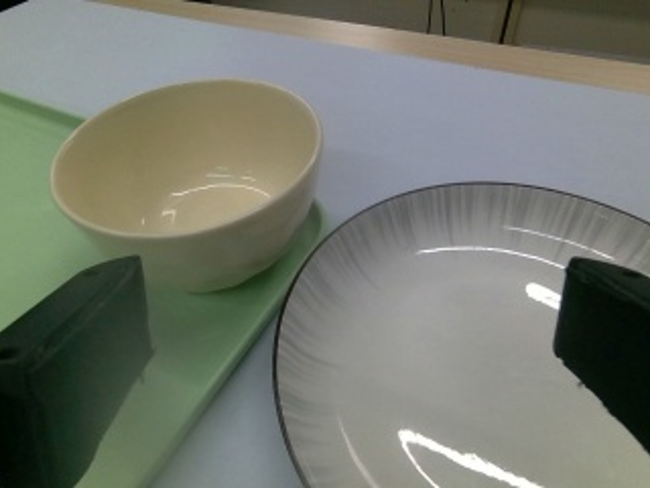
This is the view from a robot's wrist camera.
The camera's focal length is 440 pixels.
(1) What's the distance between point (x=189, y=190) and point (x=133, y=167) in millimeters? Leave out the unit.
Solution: 37
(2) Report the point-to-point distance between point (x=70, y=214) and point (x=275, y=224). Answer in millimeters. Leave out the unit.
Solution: 84
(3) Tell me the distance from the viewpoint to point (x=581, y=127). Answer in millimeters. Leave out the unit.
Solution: 303
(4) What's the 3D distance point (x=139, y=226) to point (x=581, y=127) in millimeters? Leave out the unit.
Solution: 292
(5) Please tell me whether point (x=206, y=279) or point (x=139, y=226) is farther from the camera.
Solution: point (x=139, y=226)
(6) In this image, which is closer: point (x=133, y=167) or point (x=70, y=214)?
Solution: point (x=70, y=214)
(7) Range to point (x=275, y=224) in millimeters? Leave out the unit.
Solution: 187
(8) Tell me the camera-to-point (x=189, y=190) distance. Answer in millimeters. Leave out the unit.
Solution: 261
